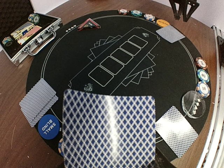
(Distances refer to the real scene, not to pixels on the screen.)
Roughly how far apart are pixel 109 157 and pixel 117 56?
9.22 inches

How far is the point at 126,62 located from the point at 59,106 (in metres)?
0.17

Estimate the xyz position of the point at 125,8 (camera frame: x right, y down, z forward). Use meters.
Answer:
(0.040, -0.315, 0.395)

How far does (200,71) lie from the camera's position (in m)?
0.24

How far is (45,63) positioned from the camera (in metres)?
0.26

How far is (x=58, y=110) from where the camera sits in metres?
0.21

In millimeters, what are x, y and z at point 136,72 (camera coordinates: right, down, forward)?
(46, -32, 246)

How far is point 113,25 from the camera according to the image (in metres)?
0.33

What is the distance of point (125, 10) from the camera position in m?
0.36

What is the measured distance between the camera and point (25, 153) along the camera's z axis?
0.17 m

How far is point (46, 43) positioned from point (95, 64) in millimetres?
175

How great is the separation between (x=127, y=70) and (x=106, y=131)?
7.78 inches

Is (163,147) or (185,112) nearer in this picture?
(163,147)

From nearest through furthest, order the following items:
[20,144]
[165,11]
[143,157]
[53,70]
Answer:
1. [143,157]
2. [20,144]
3. [53,70]
4. [165,11]

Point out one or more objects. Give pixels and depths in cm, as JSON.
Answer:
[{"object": "blue round button", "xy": [47, 126], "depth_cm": 18.7}]

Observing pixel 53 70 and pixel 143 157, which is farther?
pixel 53 70

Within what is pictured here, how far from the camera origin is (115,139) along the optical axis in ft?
0.21

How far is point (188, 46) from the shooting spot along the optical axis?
29.3 centimetres
